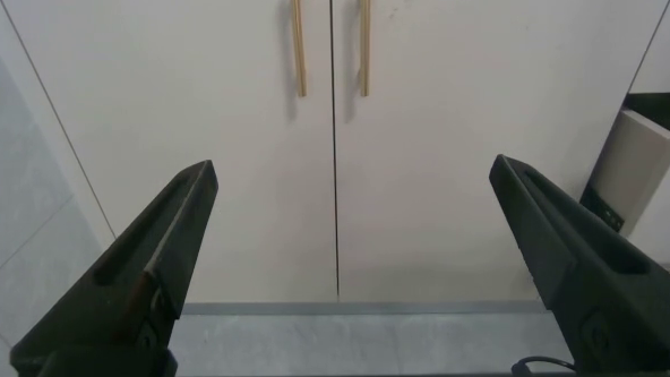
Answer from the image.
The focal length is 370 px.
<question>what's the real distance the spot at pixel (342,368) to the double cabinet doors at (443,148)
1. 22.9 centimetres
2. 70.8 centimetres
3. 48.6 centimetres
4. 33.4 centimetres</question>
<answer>3.</answer>
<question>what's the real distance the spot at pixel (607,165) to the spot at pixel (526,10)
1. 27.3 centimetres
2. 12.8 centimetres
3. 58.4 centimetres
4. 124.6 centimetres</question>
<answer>1.</answer>
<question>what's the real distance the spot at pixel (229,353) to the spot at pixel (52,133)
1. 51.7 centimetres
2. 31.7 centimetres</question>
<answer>1.</answer>
